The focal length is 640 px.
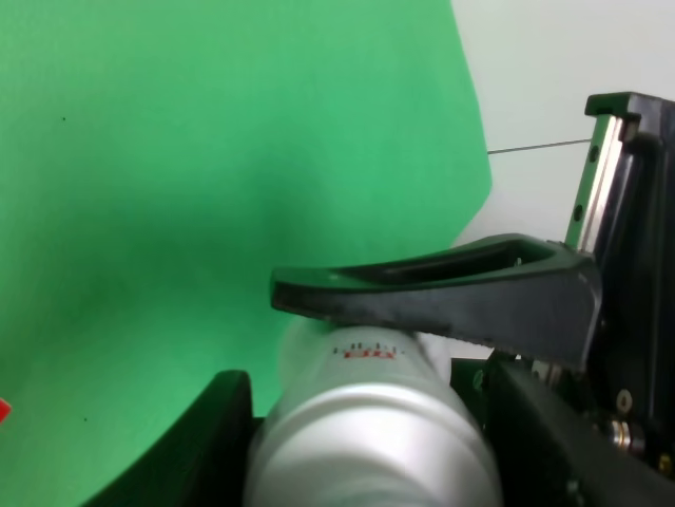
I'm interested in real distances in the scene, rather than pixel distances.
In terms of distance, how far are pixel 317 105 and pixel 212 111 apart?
107mm

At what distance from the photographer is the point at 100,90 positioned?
1.172 feet

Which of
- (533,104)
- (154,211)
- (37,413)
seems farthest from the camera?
(533,104)

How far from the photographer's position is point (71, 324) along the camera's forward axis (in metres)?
0.339

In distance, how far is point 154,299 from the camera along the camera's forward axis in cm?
37.9

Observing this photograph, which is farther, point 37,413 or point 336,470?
point 37,413

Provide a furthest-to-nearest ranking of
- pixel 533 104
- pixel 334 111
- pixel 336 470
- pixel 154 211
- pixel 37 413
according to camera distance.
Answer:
pixel 533 104 > pixel 334 111 > pixel 154 211 > pixel 37 413 > pixel 336 470

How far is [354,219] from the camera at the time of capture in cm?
53.2

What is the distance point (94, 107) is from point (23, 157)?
1.97 inches

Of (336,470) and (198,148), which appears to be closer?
(336,470)

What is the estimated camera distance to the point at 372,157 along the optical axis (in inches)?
21.78

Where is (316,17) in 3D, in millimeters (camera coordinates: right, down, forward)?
(-15, -179, 498)

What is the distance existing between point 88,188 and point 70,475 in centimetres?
15.3

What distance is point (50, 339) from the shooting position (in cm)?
33.0

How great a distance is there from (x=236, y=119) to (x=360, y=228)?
153 mm

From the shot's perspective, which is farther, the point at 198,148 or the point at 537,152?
the point at 537,152

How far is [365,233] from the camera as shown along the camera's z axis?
1.784 ft

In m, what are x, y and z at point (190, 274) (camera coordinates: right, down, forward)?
(-0.091, 0.015, 0.400)

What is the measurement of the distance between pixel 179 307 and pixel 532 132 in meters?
0.446

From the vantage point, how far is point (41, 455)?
33.0 cm

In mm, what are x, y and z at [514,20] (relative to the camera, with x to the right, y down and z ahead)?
(170, -220, 621)

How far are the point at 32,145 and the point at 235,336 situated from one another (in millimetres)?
172

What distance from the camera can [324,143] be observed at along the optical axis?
50.2 centimetres
